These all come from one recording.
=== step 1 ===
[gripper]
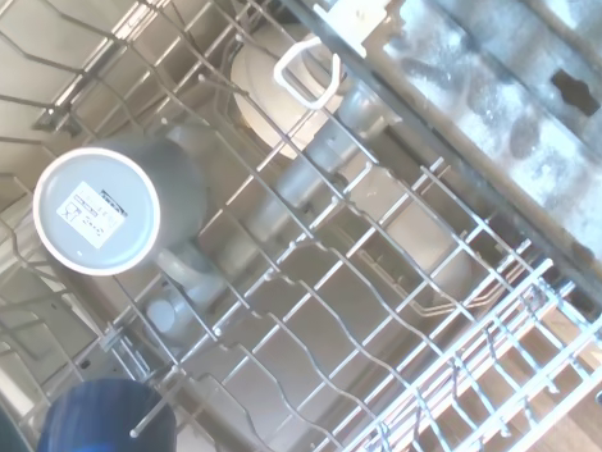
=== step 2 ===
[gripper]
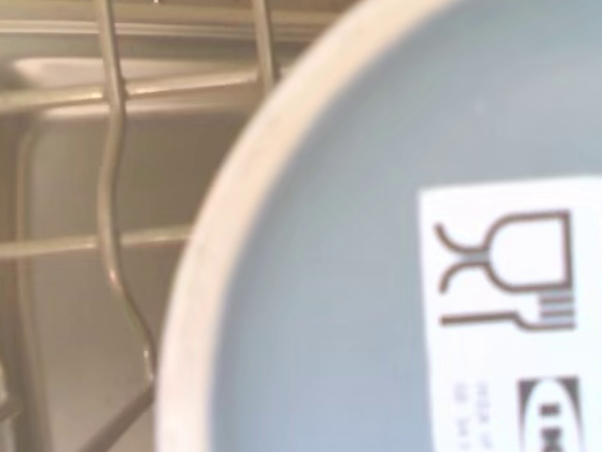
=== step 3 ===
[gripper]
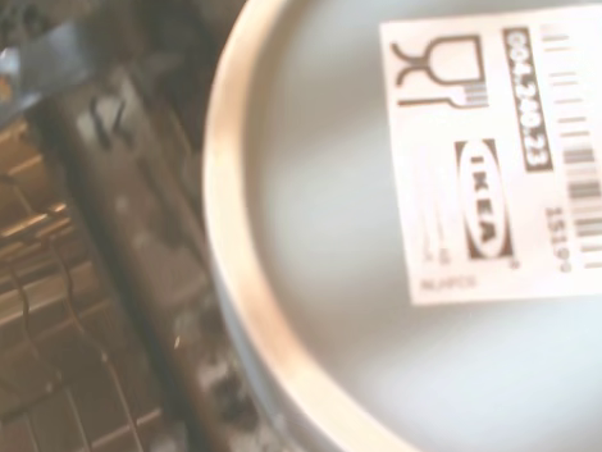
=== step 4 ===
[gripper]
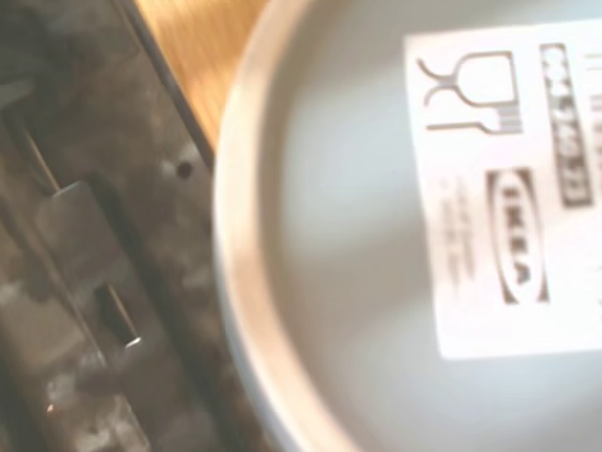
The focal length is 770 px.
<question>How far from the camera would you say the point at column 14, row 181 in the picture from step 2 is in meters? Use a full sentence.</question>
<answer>Looking through the camera, the point at column 14, row 181 in the picture from step 2 is about 0.36 meters away.</answer>
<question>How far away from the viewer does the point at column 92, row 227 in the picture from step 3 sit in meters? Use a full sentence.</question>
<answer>Measured from the camera, the point at column 92, row 227 in the picture from step 3 is 0.29 meters away.</answer>
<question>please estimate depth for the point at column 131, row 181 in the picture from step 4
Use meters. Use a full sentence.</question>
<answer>The range from the camera to the point at column 131, row 181 in the picture from step 4 is 0.25 meters.</answer>
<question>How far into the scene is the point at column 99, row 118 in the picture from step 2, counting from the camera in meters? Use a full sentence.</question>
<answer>In camera coordinates, the point at column 99, row 118 in the picture from step 2 has a depth of 0.37 meters.</answer>
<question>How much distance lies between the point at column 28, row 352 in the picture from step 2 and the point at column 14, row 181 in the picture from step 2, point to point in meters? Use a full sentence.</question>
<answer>From the point at column 28, row 352 in the picture from step 2 to the point at column 14, row 181 in the picture from step 2 it is 0.08 meters.</answer>
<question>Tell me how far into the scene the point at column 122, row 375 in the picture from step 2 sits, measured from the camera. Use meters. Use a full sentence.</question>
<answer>The depth of the point at column 122, row 375 in the picture from step 2 is 0.38 meters.</answer>
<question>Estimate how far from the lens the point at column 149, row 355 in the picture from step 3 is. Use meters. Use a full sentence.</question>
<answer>Seen from the camera, the point at column 149, row 355 in the picture from step 3 lies at a depth of 0.28 meters.</answer>
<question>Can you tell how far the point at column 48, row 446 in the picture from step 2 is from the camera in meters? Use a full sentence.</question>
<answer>The photo places the point at column 48, row 446 in the picture from step 2 at a depth of 0.37 meters.</answer>
